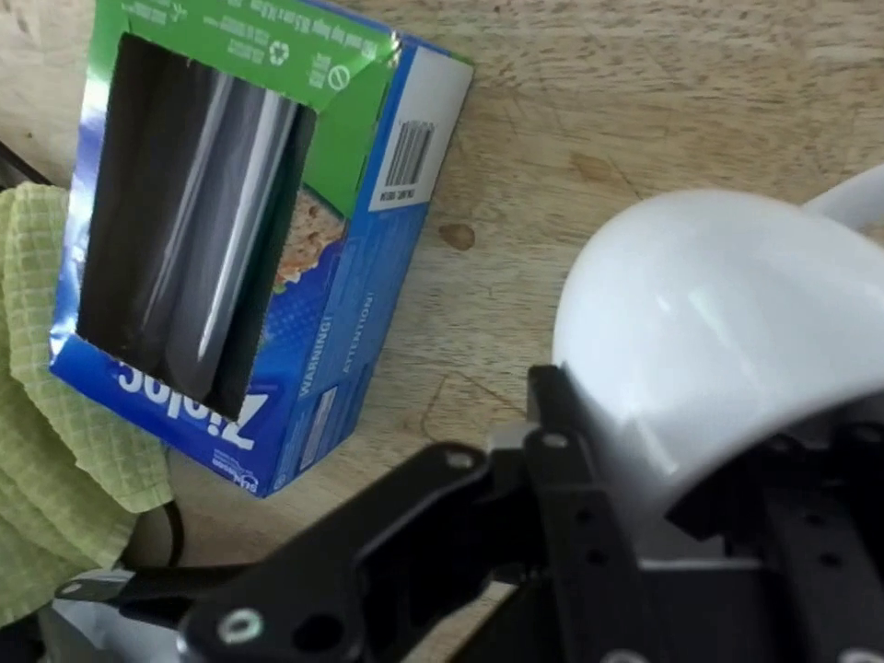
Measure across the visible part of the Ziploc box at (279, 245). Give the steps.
True span ≈ 14.6 cm
Opposite edges: (73, 177), (401, 286)
Apparent span = √((401 - 73)² + (286 - 177)²) = 346 px
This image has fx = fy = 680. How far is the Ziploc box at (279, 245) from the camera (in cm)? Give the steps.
Distance from the camera = focal length × true span / apparent span = 680 × 14.6 / 346 = 28.7 cm
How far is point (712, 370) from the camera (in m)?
0.124
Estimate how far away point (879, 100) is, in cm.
24.6
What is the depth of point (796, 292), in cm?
12.5
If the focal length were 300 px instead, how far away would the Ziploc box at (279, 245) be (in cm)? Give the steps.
Distance from the camera = focal length × true span / apparent span = 300 × 14.6 / 346 = 12.7 cm
